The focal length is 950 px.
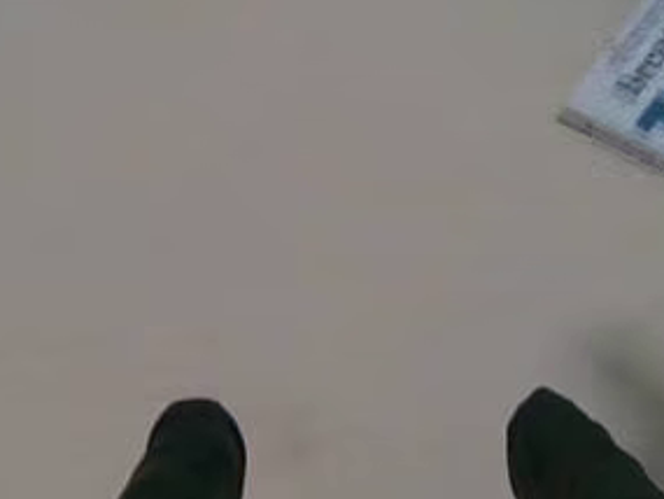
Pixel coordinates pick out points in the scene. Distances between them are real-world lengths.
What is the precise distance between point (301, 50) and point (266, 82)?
30mm

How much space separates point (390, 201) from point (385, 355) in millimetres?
81

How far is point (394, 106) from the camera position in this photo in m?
0.477

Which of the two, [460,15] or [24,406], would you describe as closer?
[24,406]

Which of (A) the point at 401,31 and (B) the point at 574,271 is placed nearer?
(B) the point at 574,271

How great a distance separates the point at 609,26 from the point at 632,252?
14.7 centimetres

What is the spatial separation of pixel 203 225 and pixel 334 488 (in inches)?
5.52

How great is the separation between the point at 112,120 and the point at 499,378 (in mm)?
232

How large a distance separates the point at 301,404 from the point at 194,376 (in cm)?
4.6

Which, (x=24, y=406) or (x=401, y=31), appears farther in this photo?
(x=401, y=31)

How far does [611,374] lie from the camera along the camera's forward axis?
1.260ft

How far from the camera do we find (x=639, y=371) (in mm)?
385

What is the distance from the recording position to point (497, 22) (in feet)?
1.680

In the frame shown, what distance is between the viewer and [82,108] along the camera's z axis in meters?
0.483

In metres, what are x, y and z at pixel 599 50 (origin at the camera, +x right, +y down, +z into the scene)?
(0.137, -0.102, 0.497)

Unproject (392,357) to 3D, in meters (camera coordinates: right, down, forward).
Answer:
(0.025, 0.045, 0.392)

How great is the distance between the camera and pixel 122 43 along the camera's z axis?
514 millimetres

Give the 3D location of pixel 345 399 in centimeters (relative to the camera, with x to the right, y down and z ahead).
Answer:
(0.5, 6.1, 38.2)

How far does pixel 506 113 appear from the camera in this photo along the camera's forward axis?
473mm

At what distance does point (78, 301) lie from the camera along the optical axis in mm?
412

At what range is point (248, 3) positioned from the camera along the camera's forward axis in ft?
1.737
